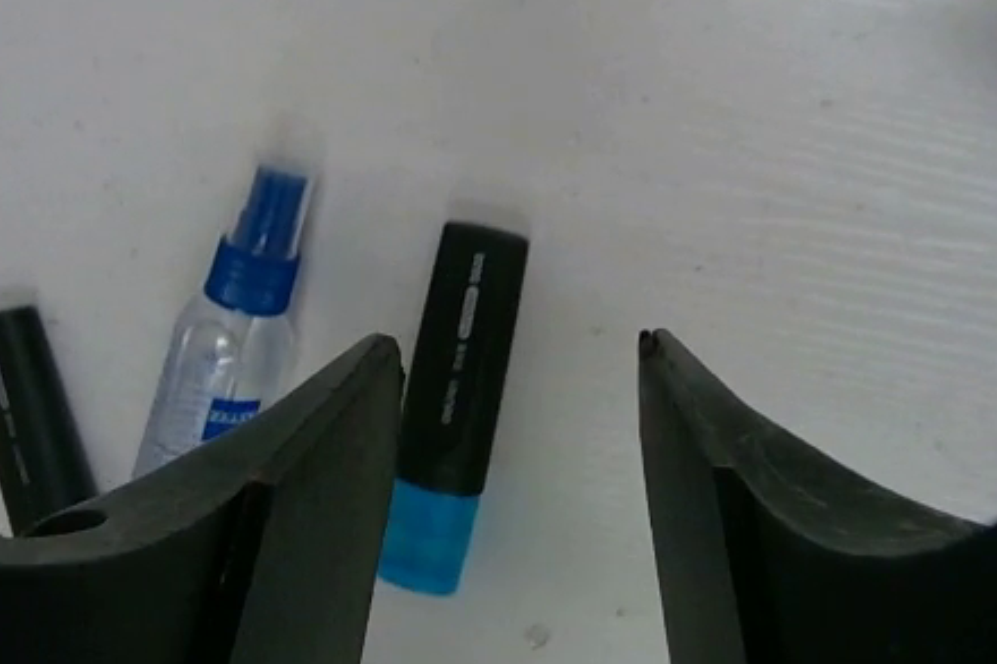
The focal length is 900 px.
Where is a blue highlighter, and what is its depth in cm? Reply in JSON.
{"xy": [467, 325], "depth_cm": 23.8}
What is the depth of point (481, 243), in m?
0.24
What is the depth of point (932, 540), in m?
0.06
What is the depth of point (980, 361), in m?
0.23
